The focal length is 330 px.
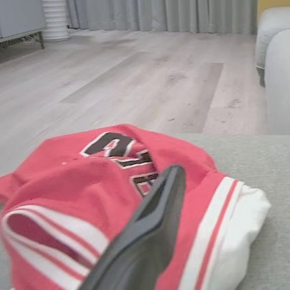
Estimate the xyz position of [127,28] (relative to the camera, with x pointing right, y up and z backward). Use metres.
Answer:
(-0.176, 1.307, -3.907)

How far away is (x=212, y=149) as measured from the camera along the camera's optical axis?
0.401 m

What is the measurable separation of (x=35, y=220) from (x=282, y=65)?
3.098 ft

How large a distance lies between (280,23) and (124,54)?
1361 millimetres

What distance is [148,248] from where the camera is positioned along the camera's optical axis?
7.6cm

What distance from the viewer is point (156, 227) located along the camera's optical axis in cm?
7.8

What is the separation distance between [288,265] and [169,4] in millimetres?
3804

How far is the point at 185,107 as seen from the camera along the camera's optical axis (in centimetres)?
161.2

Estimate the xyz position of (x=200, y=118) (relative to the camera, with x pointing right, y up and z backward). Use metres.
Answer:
(0.240, 0.121, -1.467)

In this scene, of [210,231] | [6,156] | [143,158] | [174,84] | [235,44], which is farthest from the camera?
[235,44]

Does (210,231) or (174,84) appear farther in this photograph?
(174,84)

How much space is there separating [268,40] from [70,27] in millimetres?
2901

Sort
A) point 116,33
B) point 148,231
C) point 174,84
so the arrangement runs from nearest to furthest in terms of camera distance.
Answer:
1. point 148,231
2. point 174,84
3. point 116,33

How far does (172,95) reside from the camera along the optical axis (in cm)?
177.7

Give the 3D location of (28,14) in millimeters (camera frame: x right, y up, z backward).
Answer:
(-836, 979, -2823)

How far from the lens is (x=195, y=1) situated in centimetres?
356.4

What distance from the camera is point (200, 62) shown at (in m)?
2.410

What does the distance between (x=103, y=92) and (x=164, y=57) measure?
34.78 inches

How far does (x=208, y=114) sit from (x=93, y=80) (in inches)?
34.90

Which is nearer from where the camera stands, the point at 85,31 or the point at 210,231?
the point at 210,231

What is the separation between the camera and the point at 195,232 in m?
0.202

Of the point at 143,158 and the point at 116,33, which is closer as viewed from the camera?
the point at 143,158

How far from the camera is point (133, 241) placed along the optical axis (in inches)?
2.96
